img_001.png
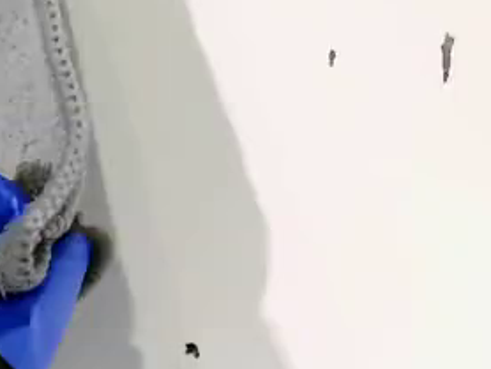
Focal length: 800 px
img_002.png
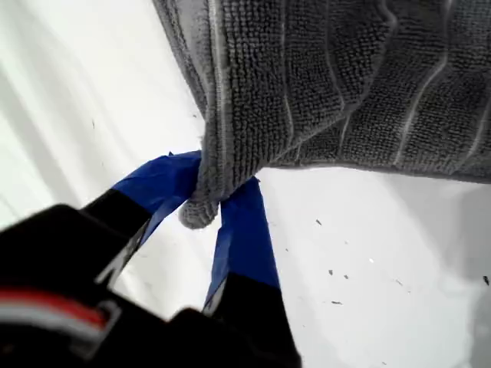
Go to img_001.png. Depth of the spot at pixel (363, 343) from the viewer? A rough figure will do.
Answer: around 0.18 meters
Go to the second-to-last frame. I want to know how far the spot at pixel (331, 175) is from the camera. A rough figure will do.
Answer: around 0.17 meters
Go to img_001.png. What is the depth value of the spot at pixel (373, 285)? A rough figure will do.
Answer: around 0.17 meters
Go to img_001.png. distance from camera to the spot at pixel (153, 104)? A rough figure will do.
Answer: around 0.18 meters
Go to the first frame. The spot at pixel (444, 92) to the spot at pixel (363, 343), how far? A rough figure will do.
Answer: around 0.06 meters
